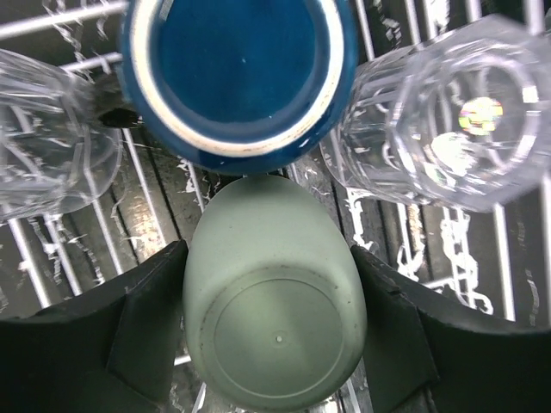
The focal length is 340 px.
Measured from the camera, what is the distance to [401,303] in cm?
9.2

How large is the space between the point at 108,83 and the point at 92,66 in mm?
98

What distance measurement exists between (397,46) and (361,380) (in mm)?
250

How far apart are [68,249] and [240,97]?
0.561 ft

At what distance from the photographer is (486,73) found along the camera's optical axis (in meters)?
0.12

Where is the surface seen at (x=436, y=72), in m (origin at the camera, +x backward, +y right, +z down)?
(-0.115, 0.055, -0.047)

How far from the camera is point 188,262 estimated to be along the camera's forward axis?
0.371 feet

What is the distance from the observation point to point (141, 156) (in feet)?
0.69

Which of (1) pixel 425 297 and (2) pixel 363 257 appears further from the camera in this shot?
(2) pixel 363 257

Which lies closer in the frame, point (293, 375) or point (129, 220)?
point (293, 375)

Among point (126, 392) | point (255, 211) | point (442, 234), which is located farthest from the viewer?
point (442, 234)

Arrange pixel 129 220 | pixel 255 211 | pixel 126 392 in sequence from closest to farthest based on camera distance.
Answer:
pixel 126 392 → pixel 255 211 → pixel 129 220

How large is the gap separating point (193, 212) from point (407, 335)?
0.540 ft

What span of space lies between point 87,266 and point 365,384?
22.6 centimetres

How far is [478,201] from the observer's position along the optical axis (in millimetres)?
126

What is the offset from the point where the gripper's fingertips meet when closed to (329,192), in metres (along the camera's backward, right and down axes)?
(-0.084, 0.038, -0.031)

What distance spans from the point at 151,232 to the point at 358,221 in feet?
0.47

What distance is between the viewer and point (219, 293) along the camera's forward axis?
3.65 inches

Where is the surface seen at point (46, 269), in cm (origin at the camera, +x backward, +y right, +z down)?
(-21.6, -15.0, 3.9)

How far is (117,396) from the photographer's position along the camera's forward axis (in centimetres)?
7.9

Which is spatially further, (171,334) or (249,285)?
(171,334)

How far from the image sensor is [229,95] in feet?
0.38

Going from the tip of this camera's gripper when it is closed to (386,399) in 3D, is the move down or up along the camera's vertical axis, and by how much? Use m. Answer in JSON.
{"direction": "down", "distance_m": 0.040}

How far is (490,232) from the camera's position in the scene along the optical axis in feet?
0.84

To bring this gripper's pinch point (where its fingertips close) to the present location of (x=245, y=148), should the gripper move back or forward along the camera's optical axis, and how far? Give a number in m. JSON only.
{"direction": "back", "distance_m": 0.033}

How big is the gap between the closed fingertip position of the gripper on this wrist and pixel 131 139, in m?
0.12

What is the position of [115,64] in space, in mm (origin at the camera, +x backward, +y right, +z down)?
(-200, -97, -87)
